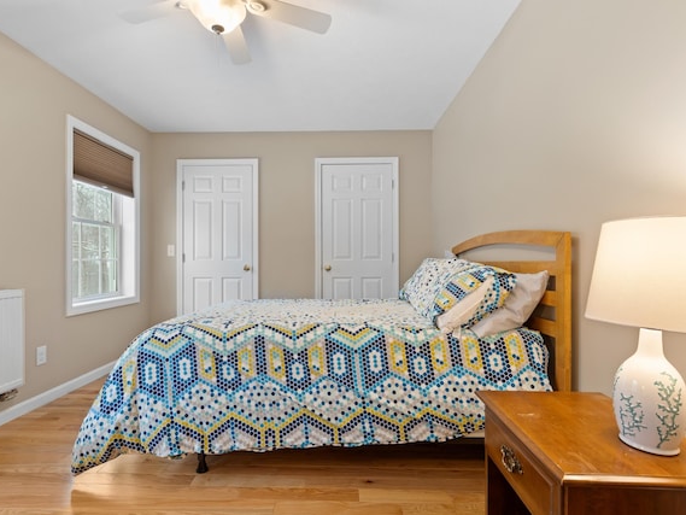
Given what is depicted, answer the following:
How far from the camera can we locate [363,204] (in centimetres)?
400

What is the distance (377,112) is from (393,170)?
0.67m

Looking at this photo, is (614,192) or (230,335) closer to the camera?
(614,192)

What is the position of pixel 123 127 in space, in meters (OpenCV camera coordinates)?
(-2.04, -1.21, 3.48)

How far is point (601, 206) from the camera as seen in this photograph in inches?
58.1

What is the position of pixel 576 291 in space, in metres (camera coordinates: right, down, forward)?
(0.98, 0.14, 1.64)

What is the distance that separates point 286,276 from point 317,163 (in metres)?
1.23

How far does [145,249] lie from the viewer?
152 inches

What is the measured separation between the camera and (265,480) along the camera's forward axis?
173 centimetres

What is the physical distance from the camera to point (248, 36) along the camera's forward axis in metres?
2.33

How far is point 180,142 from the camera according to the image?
4013mm

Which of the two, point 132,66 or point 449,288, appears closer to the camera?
point 449,288

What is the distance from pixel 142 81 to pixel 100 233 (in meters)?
1.37

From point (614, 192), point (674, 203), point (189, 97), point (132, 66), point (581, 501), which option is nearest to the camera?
point (581, 501)

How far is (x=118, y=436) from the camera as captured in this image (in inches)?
64.2

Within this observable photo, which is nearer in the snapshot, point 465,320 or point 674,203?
point 674,203

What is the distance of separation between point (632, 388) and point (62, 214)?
3306mm

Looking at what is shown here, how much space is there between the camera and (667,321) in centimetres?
79

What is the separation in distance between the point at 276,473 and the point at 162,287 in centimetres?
281

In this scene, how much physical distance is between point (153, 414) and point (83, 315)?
1.79 meters

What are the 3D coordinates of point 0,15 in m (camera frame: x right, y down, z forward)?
(-1.92, -1.36, 2.07)

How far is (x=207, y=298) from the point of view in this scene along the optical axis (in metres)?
3.97

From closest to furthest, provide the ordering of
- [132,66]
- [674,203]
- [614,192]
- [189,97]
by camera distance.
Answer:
[674,203] → [614,192] → [132,66] → [189,97]
